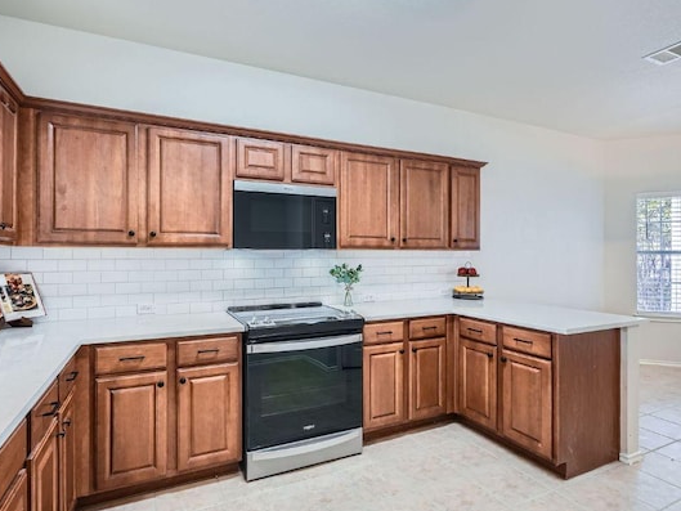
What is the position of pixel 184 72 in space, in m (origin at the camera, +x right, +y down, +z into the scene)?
(-1.15, -1.35, 3.06)

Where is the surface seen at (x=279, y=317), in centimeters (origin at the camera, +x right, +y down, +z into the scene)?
(-42, 43, 291)

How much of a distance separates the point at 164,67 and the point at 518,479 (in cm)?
367

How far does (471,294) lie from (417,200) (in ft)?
3.65

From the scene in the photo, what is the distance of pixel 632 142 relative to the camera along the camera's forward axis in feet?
18.0

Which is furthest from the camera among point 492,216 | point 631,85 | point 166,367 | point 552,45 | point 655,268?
point 655,268

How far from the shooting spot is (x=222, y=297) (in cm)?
318

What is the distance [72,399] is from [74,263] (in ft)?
3.29

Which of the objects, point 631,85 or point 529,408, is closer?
point 529,408

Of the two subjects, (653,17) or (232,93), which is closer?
(653,17)

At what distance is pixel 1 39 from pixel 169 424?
258cm

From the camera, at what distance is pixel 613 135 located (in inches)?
209

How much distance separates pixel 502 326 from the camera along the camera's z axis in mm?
3057

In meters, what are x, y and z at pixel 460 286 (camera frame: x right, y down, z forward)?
(1.19, 0.31, 4.24)

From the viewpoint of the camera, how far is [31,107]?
2326mm

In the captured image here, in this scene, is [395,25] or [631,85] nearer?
[395,25]

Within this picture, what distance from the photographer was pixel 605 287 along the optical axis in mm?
5599

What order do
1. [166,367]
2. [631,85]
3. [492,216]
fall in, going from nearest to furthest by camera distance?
[166,367] → [631,85] → [492,216]

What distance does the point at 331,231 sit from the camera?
3209mm

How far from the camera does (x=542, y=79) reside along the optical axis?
3510 mm

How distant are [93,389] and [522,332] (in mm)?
2655

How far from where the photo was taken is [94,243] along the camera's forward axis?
251 cm

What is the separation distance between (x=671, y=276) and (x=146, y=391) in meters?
6.01
